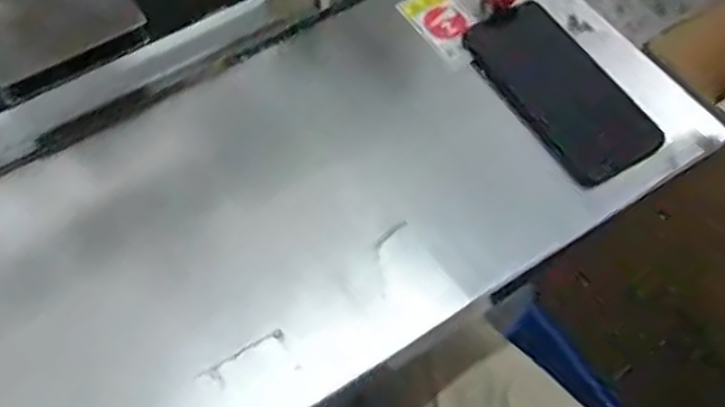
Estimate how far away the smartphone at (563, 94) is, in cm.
60.1
